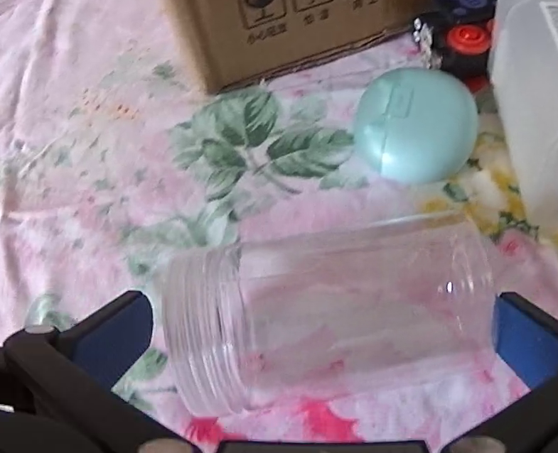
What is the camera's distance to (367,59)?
256 millimetres

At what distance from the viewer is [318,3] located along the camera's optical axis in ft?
0.751

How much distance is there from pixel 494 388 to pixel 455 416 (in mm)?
16

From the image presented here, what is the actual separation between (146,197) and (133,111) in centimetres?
5.5

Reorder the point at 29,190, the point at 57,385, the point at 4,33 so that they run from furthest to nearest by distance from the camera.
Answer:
the point at 4,33
the point at 29,190
the point at 57,385

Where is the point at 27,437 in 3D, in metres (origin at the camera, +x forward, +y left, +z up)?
(0.063, 0.035, -0.029)

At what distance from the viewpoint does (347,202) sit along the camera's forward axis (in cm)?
21.3

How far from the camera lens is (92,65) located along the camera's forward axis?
288 millimetres

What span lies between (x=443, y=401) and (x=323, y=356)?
0.054 meters

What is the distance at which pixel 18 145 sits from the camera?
259 millimetres

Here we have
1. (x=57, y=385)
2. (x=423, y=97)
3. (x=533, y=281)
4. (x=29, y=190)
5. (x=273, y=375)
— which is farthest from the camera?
(x=29, y=190)

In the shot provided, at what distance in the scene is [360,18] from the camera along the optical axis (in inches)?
9.55

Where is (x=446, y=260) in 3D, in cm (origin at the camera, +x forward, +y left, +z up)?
(14.8, -4.8, -1.1)

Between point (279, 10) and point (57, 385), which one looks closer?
point (57, 385)

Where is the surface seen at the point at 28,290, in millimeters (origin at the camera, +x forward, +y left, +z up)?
(212, 109, -30)

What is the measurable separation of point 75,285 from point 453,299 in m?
0.150

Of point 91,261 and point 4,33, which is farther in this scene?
point 4,33

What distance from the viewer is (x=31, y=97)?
28.0 centimetres

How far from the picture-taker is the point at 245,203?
220mm

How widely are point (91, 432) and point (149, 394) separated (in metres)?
0.119

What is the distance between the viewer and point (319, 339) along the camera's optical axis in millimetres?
141

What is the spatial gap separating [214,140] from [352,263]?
117 mm

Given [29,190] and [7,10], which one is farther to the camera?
[7,10]
